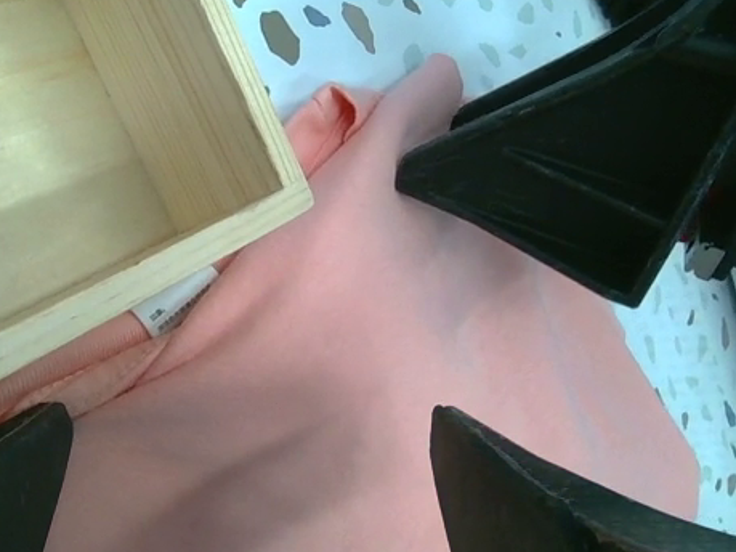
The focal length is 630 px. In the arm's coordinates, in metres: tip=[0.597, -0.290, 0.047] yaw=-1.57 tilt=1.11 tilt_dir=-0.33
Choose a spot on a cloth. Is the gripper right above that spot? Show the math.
Cloth: at (247, 541)
Going straight down, the gripper lands at: (216, 418)
Gap right in the picture ≈ 0.008 m
Gap up in the picture ≈ -0.031 m
Picture right, in the arm's axes = (cos(yaw), sin(yaw)) = (cos(-1.57), sin(-1.57)) = (0.001, -1.000)
Picture up, in the arm's axes = (-sin(yaw), cos(yaw)) = (1.000, 0.001)
Move = gap right * picture right + gap up * picture up = 0.008 * (0.001, -1.000) + (-0.031) * (1.000, 0.001) = (-0.031, -0.008) m
Target = tip + move = (0.597, -0.290) + (-0.031, -0.008) = (0.566, -0.298) m
Distance to move = sqrt((-0.031)^2 + (-0.008)^2) = 0.032 m
Lined up (within 0.02 m)? 0.032 >= 0.02, so no
